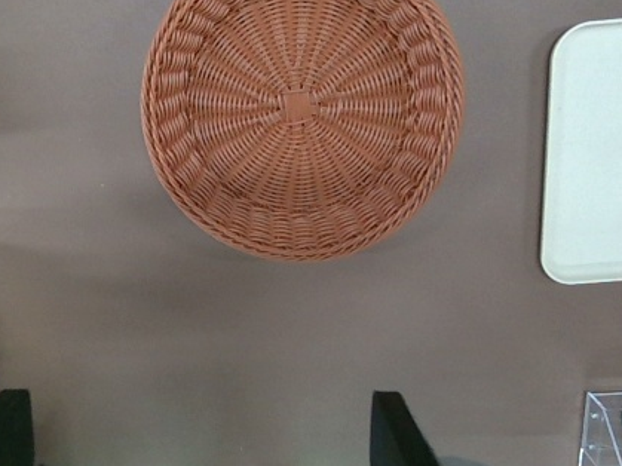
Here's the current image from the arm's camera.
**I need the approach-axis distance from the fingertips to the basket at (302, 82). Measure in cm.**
Approx. 41.7 cm

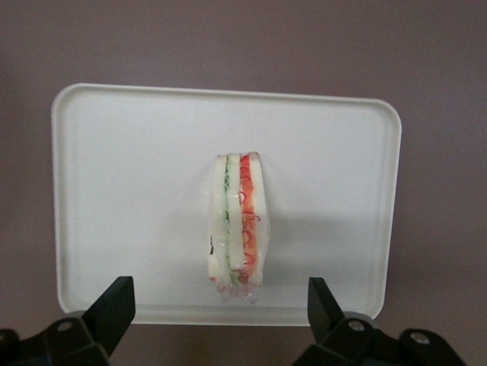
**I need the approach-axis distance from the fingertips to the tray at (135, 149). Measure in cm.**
Approx. 17.1 cm

